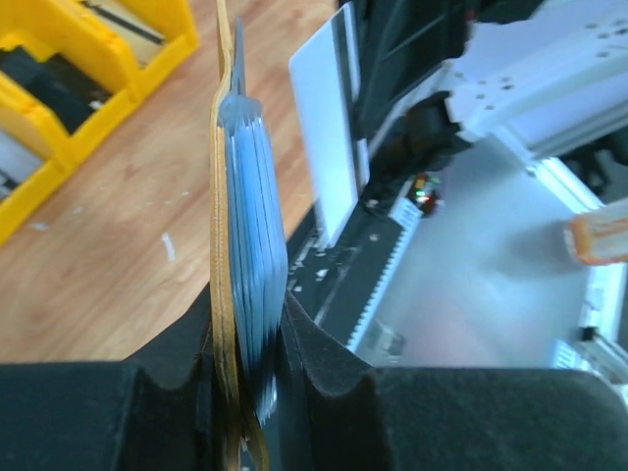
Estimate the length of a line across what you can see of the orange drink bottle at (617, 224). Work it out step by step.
Real size ≈ 10.3 cm
Edge pixels: (613, 203), (624, 261)
Apparent size = √((624 − 613)² + (261 − 203)²) = 59 px
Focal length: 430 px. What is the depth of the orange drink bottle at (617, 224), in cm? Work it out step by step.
Distance = focal length × real size ÷ apparent size = 430 × 10.3 ÷ 59 = 75.1 cm
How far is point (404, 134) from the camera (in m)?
0.605
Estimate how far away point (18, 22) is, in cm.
48.0
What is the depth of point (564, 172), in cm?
85.9
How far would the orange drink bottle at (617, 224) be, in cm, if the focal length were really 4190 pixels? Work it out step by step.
Distance = focal length × real size ÷ apparent size = 4190 × 10.3 ÷ 59 = 731.5 cm
